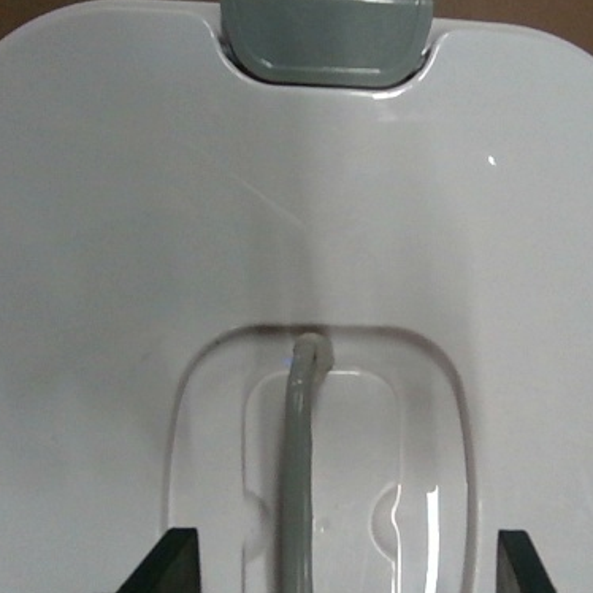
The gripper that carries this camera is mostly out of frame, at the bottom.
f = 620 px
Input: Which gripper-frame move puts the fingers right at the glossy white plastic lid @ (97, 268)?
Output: left by 2.9 in, up by 3.2 in, forward by 0.9 in
